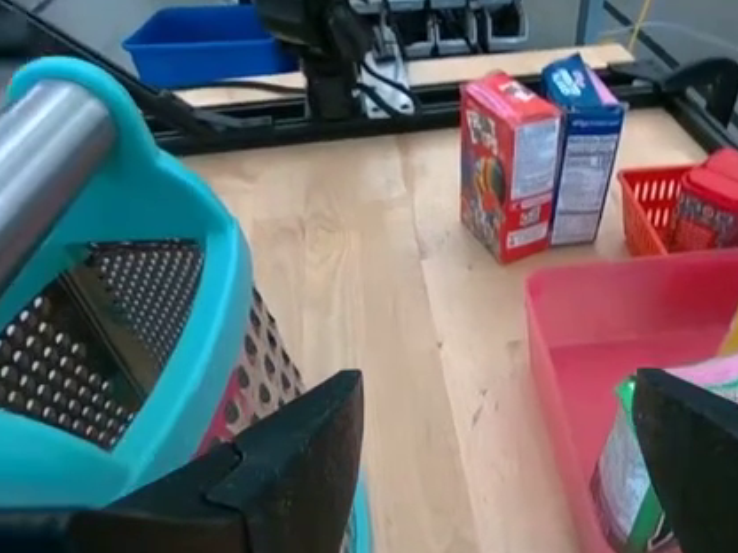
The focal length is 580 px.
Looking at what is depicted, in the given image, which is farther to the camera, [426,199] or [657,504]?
[426,199]

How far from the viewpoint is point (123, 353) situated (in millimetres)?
259

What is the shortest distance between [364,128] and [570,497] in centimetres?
44.7

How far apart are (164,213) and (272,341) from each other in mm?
59

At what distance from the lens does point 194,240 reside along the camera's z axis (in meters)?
0.201

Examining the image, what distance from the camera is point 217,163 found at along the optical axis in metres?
0.613

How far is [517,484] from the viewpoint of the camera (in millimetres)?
312

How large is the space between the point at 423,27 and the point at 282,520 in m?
2.287

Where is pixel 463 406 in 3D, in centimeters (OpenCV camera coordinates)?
(6.0, 8.2, 35.6)

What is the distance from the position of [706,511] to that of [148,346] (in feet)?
0.760

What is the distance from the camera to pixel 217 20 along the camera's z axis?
227.4cm

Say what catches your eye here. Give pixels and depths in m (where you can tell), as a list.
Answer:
- grater (64, 309): 0.225 m
- orange tray (653, 211)
- pink tray (616, 318): 0.360 m
- table (384, 275): 0.457 m
- red cube (735, 195): 0.347 m

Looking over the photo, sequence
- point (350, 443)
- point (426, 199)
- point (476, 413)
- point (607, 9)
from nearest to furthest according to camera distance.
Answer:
point (350, 443) < point (476, 413) < point (426, 199) < point (607, 9)

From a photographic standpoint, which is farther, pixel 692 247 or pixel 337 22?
pixel 337 22

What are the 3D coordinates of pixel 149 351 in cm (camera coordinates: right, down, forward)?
(-9.4, 3.3, 26.1)

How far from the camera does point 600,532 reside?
0.228 m

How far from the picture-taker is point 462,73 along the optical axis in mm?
717

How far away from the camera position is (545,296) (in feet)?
1.144
